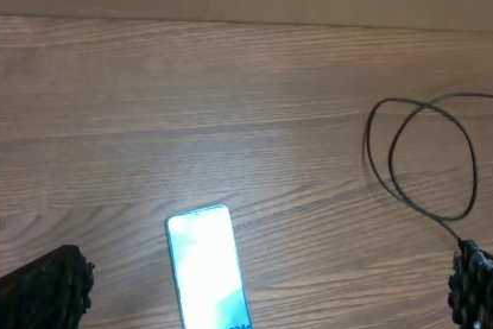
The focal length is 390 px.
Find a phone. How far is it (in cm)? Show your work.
Position in the image: (216, 318)
Endpoints: (175, 283), (240, 271)
Size in the image = sqrt((240 - 175)^2 + (283 - 271)^2) = 66 px
Actual size ≈ 7.5 cm
Distance from the camera = focal length * actual size / size in the image = 390 * 7.5 / 66 = 44.3 cm
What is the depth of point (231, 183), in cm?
50.5
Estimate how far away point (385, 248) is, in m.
0.542
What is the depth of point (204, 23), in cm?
57.0
